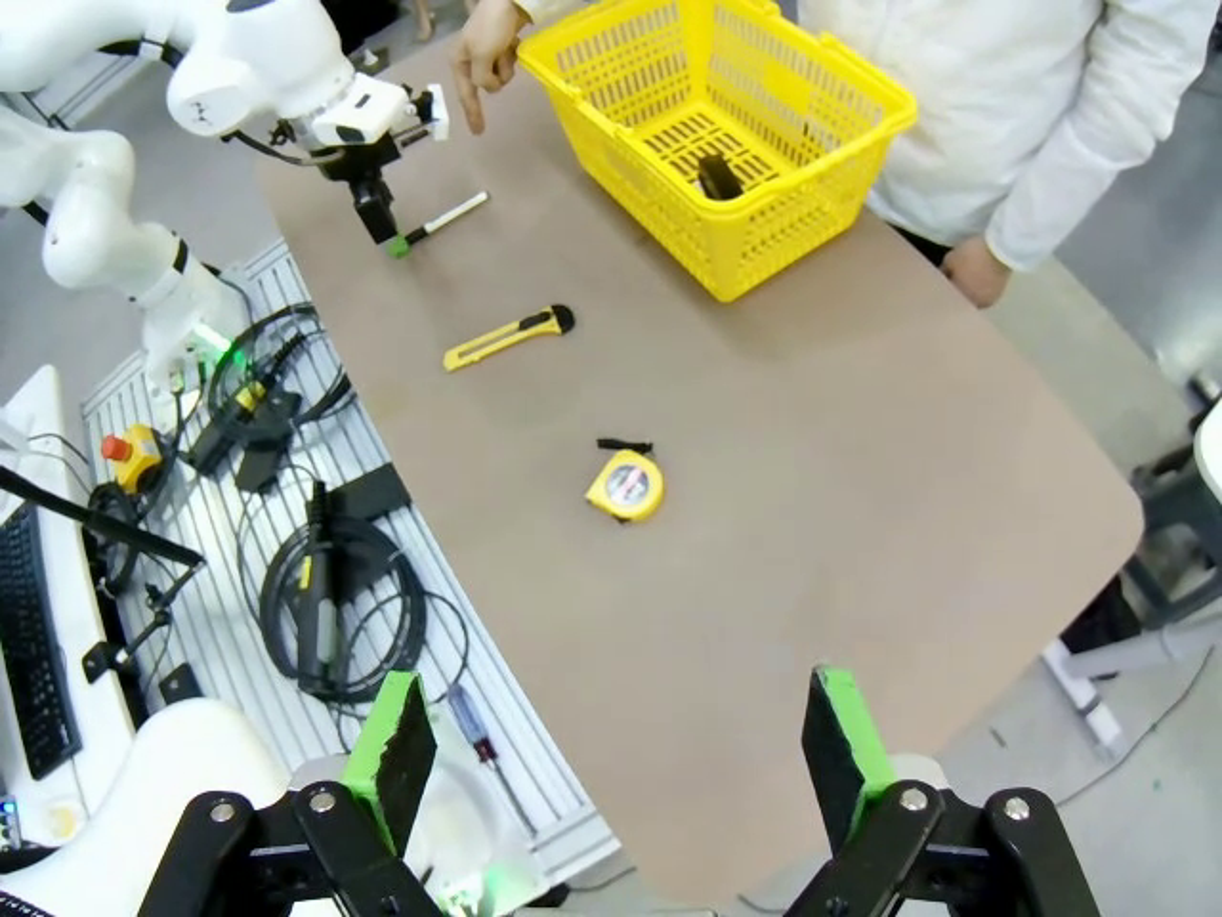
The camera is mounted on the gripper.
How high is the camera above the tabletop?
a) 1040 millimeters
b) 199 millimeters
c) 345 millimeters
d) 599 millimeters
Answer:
d) 599 millimeters
